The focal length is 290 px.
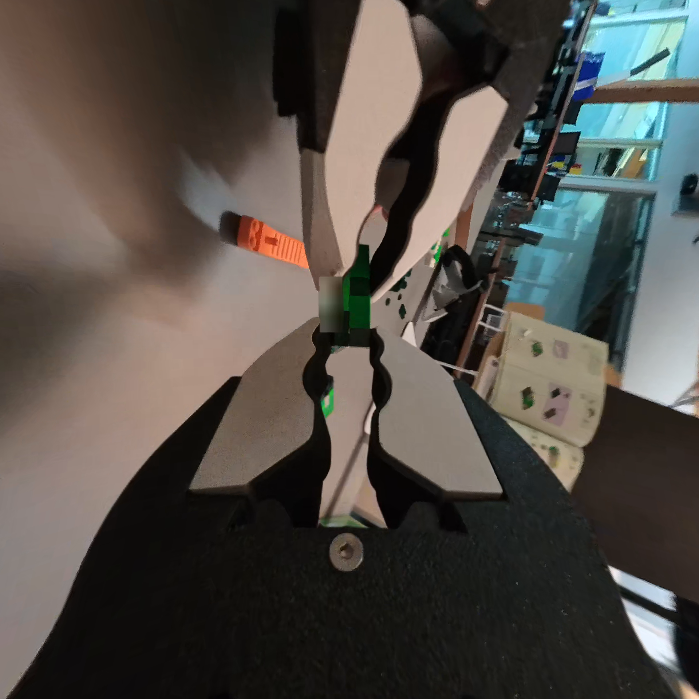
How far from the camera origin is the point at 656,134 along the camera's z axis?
15.774 feet

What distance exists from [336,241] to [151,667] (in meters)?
0.11

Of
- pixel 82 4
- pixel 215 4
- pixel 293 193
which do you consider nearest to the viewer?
pixel 82 4

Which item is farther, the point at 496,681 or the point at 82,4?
the point at 82,4

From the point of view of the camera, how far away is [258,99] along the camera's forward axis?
0.14 metres

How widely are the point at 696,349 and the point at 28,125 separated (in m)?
5.28

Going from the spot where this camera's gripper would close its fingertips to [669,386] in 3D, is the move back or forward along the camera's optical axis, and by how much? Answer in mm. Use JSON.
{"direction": "forward", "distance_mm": 3192}

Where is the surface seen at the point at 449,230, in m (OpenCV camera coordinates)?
(0.215, -0.256, 0.631)

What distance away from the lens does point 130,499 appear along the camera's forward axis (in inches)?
2.38

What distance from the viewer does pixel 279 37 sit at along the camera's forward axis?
136mm

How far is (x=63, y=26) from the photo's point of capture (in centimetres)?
8.4

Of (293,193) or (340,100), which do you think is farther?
(293,193)

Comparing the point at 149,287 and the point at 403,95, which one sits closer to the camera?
the point at 403,95

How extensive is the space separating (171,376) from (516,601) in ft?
0.52

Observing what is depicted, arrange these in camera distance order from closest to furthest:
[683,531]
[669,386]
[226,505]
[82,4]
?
[226,505] → [82,4] → [683,531] → [669,386]

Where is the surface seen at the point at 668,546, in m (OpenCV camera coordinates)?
(0.518, 0.321, 0.477)

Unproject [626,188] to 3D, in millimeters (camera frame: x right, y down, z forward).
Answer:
(4223, -2457, 4473)

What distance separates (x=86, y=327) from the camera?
0.363ft

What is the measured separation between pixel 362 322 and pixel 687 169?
276.36 inches

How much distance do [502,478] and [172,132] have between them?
16.3 centimetres

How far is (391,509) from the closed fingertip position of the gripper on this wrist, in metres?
0.47

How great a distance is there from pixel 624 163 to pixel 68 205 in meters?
7.36

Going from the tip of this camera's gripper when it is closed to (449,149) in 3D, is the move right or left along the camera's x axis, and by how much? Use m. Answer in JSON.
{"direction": "right", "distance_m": 0.038}

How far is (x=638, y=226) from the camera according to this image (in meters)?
4.29

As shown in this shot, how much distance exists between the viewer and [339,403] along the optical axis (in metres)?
0.38

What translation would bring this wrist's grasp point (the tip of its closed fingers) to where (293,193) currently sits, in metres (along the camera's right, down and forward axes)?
(-0.036, -0.089, 0.042)

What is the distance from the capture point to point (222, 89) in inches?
5.03
